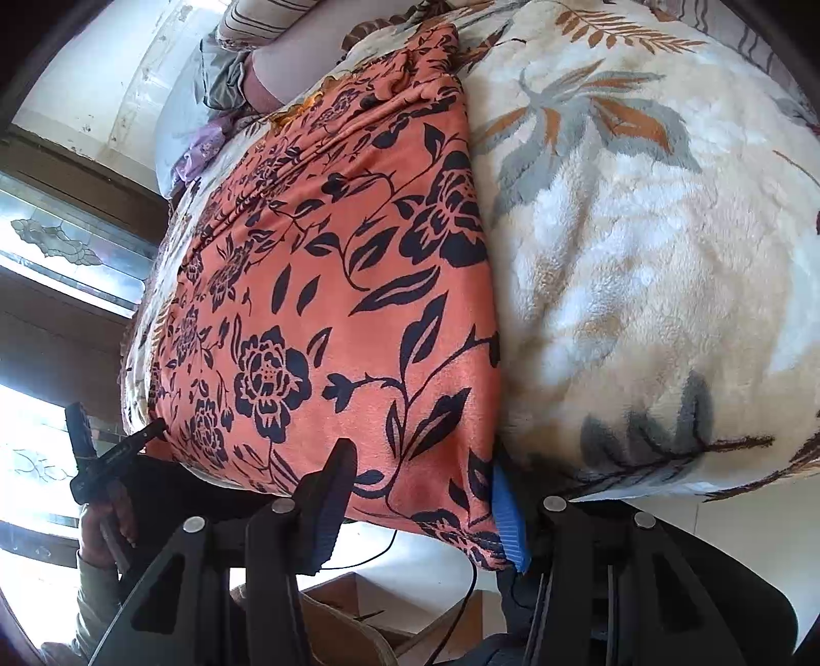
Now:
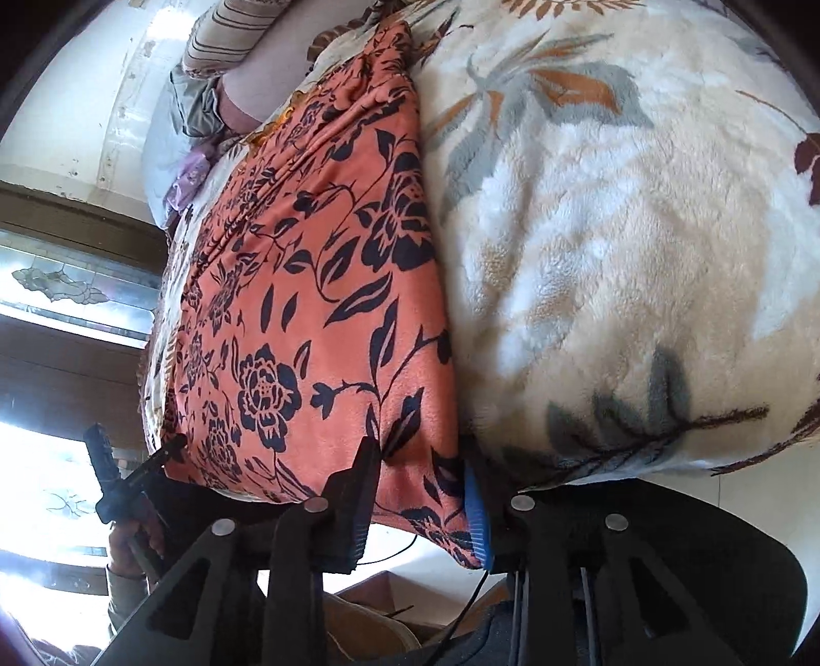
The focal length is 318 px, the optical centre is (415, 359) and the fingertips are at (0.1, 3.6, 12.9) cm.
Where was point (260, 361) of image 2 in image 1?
[266, 344]
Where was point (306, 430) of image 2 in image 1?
[314, 422]
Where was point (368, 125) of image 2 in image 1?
[416, 118]
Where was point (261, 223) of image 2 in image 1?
[283, 200]
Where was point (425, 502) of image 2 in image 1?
[443, 505]
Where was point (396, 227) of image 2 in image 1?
[448, 222]
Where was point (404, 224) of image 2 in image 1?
[458, 220]
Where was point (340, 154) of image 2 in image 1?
[381, 142]
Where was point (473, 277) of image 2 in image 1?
[525, 286]
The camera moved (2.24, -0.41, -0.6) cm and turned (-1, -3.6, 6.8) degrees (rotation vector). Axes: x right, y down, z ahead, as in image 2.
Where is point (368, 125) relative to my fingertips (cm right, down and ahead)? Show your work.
In image 1: (416, 118)
Lens distortion: too large to triangulate
Depth by eye ≈ 16.0 cm
Right of the camera ≈ -3.0 cm
Down from the camera ≈ -14.9 cm
From the fingertips = (right, down, depth) - fingertips = (-3.0, -14.9, 16.0) - (0.1, 3.6, 12.9) = (-3.1, -18.5, 3.1) cm
Between the fingers? no
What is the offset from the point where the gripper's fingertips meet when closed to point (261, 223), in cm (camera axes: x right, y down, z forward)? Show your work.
In image 1: (283, 200)
Lens distortion: significant, but it mostly cancels in the depth
Corrected for the turn = (283, 200) rotated by (1, 3.6, -6.8) degrees = (287, 213)
Disparity in x = 287 - 261 = 26 px
Pixels from centre = 287 - 415 = -128 px
Depth = (focal length · move right - pixels from centre · move ahead) / disparity = (318 · 2.24 - (-128) · (-0.6)) / 26 = (712.32 - 76.8) / 26 = 635.52 / 26 = 24.4 cm
Right of the camera ≈ -13.9 cm
Down from the camera ≈ -12.3 cm
From the fingertips = (right, down, depth) - fingertips = (-13.9, -12.3, 24.4) - (0.1, 3.6, 12.9) = (-14.0, -15.9, 11.5) cm
Between the fingers? no
